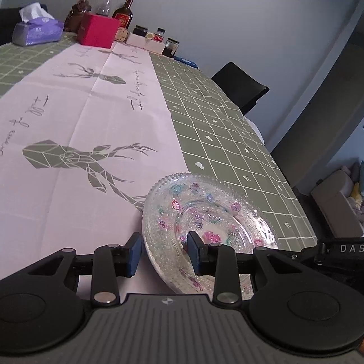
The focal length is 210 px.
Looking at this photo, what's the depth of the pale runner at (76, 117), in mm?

255mm

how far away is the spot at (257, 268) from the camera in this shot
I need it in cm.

8.4cm

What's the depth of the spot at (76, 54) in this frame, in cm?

45.6cm

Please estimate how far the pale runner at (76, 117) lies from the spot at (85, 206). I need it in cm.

15.2cm

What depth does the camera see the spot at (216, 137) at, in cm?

41.5cm

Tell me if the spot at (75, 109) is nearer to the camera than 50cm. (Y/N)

Y

